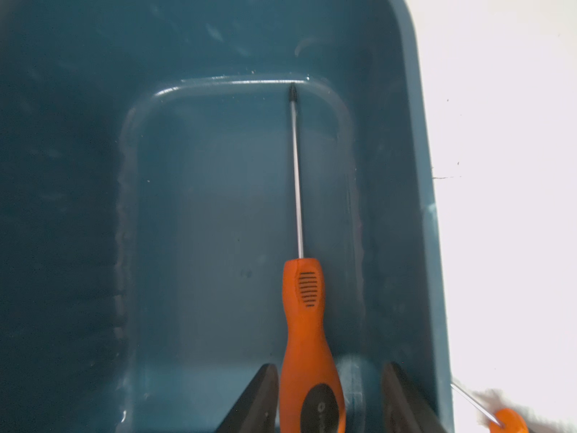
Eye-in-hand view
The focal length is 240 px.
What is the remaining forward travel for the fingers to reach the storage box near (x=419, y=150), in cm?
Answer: 2.7 centimetres.
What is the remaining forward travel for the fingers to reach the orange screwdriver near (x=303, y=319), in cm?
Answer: 1.7 centimetres.
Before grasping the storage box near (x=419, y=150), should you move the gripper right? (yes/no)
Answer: Yes.
